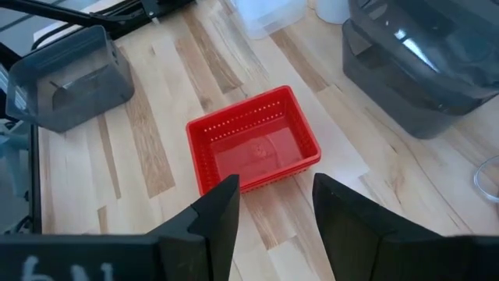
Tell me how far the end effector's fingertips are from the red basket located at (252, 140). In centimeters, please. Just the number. 28.7
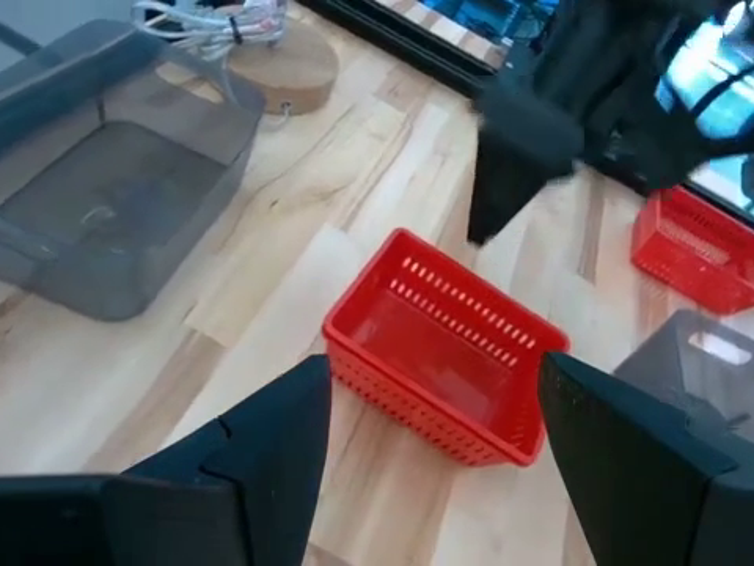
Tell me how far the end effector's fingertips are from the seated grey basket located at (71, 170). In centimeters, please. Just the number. 38.3
